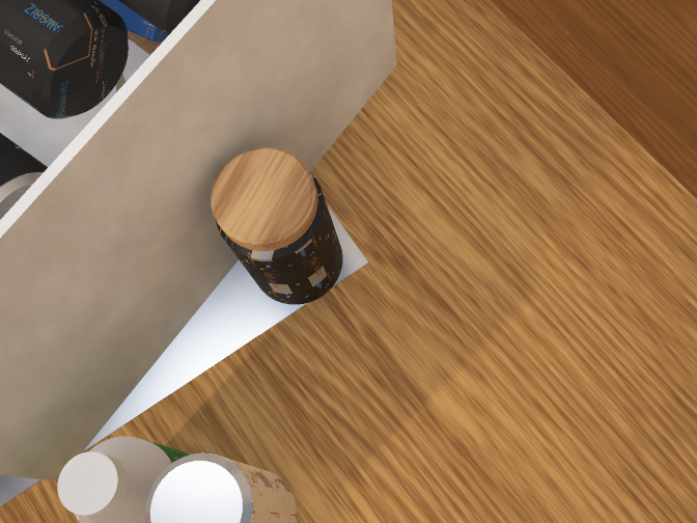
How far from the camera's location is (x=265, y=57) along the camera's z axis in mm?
438

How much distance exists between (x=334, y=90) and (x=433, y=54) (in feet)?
0.359

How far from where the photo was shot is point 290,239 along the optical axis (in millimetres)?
442

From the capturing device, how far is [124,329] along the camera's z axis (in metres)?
0.485

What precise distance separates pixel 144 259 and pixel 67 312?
0.054 m

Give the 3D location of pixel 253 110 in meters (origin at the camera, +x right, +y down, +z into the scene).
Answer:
(-0.055, -0.087, 0.462)

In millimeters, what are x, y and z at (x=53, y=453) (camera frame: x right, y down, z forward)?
(-183, 120, 502)

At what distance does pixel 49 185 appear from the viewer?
1.152 ft

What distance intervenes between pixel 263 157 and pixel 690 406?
1.030 feet

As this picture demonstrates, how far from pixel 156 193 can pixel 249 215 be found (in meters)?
0.051

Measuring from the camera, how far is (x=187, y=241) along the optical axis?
487mm

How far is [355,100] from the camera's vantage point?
576 mm

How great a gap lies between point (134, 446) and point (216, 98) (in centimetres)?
19.1

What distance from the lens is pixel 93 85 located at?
17.36 inches

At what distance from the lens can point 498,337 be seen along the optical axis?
531 millimetres

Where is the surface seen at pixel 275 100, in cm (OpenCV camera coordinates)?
(-4.4, -9.7, 47.6)

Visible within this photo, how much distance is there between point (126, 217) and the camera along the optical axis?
0.416 m
